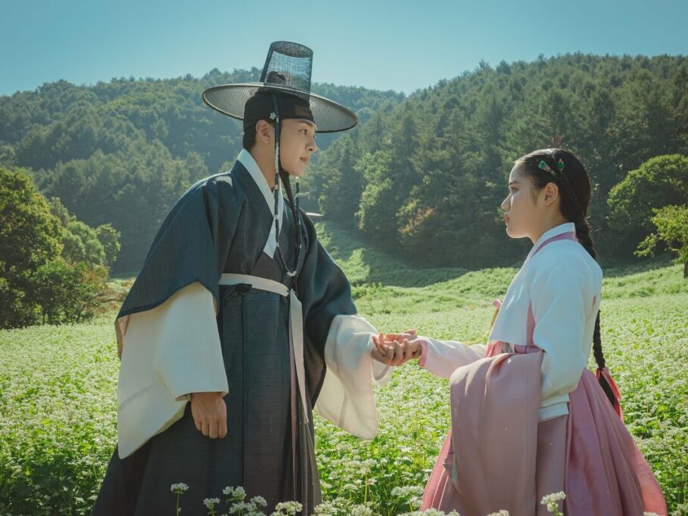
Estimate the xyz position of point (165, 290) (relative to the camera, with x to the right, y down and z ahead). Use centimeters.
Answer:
(-57, 10, 196)

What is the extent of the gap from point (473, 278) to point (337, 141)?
2652 cm

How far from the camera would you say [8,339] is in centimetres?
827

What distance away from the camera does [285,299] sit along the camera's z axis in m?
2.28

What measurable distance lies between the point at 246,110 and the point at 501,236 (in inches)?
1085

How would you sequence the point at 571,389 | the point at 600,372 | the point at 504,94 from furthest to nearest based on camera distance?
the point at 504,94
the point at 600,372
the point at 571,389

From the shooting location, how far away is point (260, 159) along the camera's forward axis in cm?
233

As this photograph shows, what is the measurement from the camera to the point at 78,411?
13.7 feet

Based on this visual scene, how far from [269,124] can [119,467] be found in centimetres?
132

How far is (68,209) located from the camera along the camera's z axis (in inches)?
1204

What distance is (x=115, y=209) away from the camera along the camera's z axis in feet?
114

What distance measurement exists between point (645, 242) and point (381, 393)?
41.2 ft

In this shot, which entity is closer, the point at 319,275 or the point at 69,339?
the point at 319,275

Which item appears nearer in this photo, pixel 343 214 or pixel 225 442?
pixel 225 442

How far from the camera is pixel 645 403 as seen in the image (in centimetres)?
404

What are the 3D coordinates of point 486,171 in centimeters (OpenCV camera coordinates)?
(751, -453, 3246)

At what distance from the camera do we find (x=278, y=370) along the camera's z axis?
2139 mm

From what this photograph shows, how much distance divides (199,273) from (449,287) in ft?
77.4

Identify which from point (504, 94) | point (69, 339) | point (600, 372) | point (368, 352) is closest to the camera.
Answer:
point (600, 372)

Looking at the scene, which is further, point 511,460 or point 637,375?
point 637,375

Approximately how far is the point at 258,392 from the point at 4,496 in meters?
1.74

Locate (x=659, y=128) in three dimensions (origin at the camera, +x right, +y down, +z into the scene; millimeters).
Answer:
(10828, -4430, 21137)

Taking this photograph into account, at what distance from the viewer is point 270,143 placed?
91.8 inches
